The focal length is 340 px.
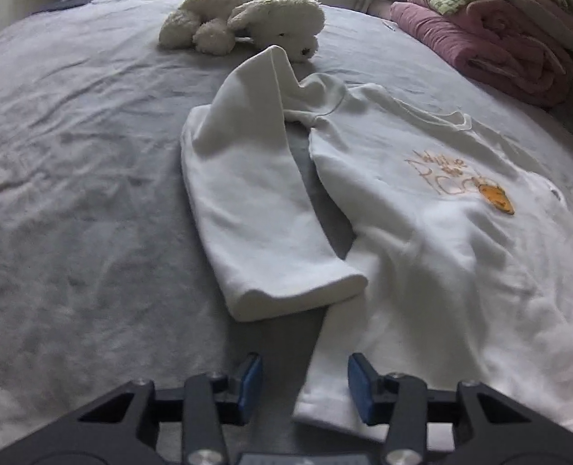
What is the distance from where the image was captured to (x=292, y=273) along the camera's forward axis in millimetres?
190

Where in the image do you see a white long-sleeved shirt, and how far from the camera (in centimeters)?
(444, 241), 21.6 centimeters

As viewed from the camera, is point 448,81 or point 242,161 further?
point 448,81

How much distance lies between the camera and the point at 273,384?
0.517 feet

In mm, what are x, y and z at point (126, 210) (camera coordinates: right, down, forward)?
(-111, -18, 219)

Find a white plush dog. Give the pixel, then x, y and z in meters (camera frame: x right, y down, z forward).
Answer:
[253,20], at (-0.054, -0.332, 0.452)

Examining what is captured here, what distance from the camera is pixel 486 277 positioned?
22.9 centimetres

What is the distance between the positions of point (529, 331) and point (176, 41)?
1.998ft

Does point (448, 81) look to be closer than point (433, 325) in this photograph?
No

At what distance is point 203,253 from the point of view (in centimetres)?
20.5

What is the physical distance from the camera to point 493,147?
0.443 meters

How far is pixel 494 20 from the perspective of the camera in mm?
746

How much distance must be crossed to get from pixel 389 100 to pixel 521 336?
1.102 ft

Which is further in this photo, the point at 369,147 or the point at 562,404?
the point at 369,147

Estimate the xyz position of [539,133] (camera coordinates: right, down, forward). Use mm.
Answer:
(609, -272, 640)

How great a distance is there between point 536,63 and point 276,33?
3.070 ft

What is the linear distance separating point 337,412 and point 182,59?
1.629 ft

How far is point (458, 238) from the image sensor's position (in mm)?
232

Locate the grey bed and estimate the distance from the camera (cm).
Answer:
(59, 142), 26.3 cm

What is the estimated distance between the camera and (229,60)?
46.3cm
